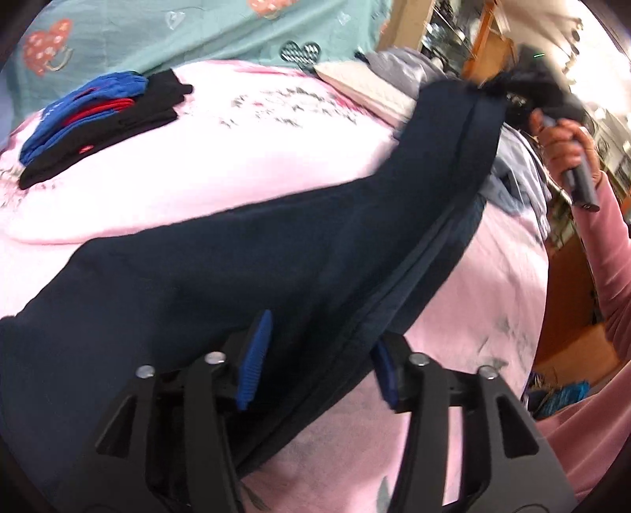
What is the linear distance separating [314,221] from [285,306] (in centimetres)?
7.8

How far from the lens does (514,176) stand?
0.35 metres

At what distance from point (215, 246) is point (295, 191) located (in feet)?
0.38

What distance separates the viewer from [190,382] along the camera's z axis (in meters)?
0.06

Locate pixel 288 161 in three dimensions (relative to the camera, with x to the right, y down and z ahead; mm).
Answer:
(-31, -108, 277)

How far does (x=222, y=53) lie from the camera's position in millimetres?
433

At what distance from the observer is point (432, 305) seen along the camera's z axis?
0.17 metres

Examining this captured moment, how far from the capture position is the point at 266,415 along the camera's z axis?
9.4 centimetres

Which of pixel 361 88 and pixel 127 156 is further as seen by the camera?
pixel 361 88

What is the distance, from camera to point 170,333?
0.352 feet

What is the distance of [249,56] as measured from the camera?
49.4 cm

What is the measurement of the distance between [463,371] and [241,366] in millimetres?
143

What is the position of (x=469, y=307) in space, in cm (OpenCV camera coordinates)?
(12.9, 4.6, 16.9)

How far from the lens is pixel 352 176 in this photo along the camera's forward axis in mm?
285

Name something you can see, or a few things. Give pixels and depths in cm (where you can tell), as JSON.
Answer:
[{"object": "pink bedsheet", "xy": [256, 138], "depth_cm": 29.9}, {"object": "teal blanket", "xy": [196, 35]}, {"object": "dark navy pants", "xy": [252, 252], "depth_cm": 15.5}]

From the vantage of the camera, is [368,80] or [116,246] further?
[368,80]

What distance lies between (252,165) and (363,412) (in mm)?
253

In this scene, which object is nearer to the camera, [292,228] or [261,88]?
[292,228]
